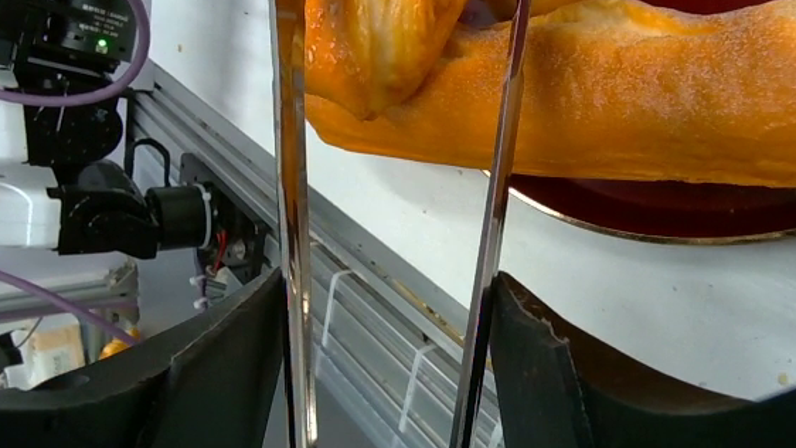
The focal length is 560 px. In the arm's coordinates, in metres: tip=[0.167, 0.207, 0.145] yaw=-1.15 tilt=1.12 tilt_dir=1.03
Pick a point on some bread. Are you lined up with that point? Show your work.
Bread: pixel (747, 97)
Going straight down, the gripper lands at: (633, 249)
Offset right in the picture ≈ 0.068 m
Offset up in the picture ≈ 0.047 m
Picture right, in the arm's axes = (cos(yaw), sin(yaw)) = (cos(-1.15), sin(-1.15)) = (0.408, -0.913)
Picture up, in the arm's axes = (-sin(yaw), cos(yaw)) = (0.913, 0.408)
Move = offset right * picture right + offset up * picture up = 0.068 * (0.408, -0.913) + 0.047 * (0.913, 0.408) = (0.071, -0.043) m
Goal = tip + move = (0.167, 0.207) + (0.071, -0.043) = (0.238, 0.164) m
Distance to move = sqrt(0.071^2 + (-0.043)^2) = 0.083 m
Lined up (within 0.02 m)? 0.083 >= 0.02, so no
